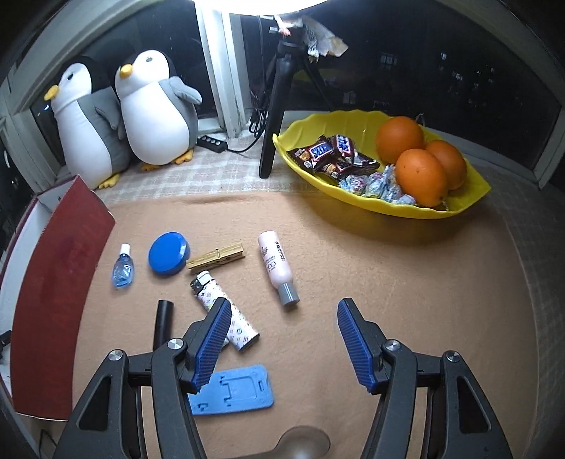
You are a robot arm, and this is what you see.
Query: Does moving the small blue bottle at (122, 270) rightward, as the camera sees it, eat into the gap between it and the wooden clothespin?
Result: Yes
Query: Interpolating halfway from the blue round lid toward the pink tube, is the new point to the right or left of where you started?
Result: Right
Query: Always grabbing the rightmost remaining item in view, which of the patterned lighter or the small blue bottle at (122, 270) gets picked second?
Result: The small blue bottle
